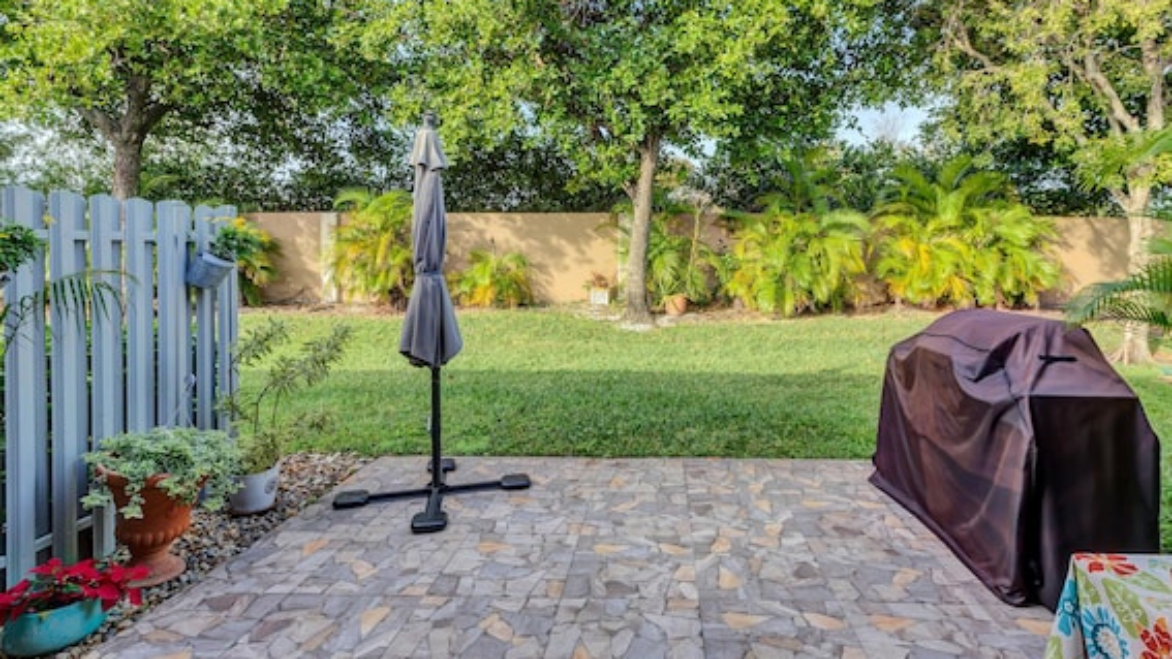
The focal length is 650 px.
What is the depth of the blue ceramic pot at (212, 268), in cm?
332.6
